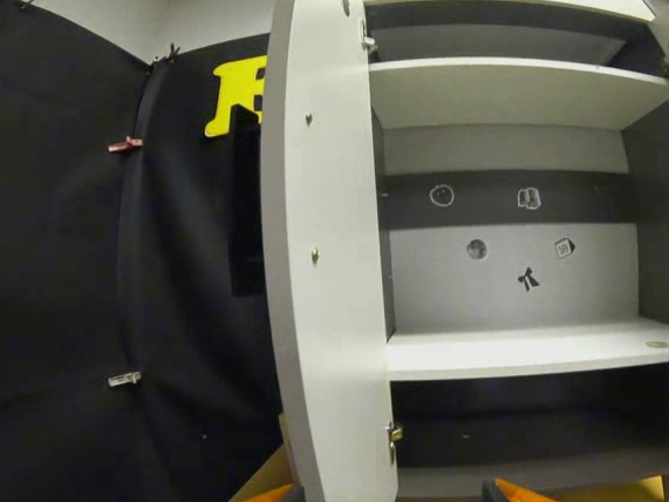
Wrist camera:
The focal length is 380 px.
From where the camera stands, is pixel (164, 90) or pixel (639, 486) closer?
=> Closer: pixel (639, 486)
Which one is less deep in the scene, pixel (520, 106) or pixel (284, 323)?
=> It's pixel (284, 323).
need distance pixel (642, 306) to pixel (551, 137)
=> Around 16.4 inches.
Give me the depth of pixel (572, 79).
=> About 16.8 inches.
